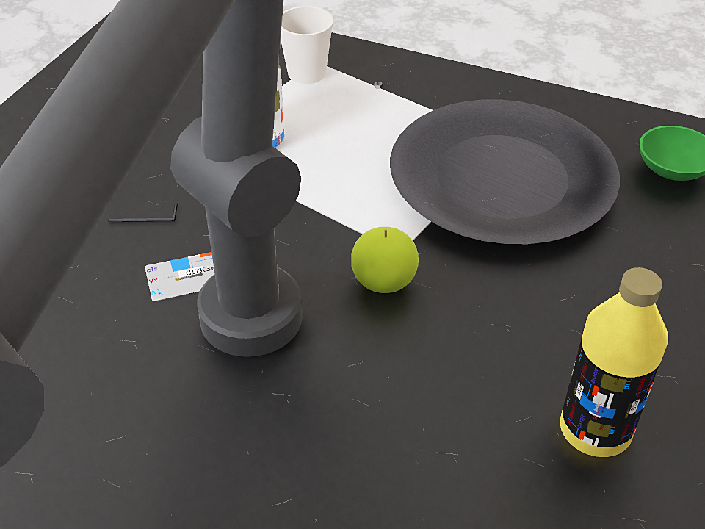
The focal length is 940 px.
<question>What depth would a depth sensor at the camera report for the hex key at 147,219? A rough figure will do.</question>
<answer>105 cm</answer>
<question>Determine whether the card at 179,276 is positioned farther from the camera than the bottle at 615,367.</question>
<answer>yep</answer>
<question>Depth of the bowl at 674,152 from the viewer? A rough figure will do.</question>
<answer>114 cm</answer>
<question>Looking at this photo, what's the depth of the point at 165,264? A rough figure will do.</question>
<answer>101 cm</answer>
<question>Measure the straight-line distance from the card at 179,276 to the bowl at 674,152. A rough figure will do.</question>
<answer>61 cm</answer>
